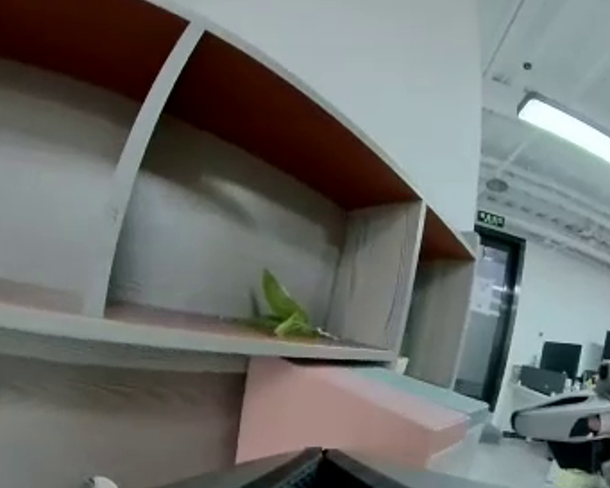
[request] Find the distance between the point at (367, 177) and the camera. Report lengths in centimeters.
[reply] 33.5
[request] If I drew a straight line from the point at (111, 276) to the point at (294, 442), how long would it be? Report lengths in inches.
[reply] 9.4
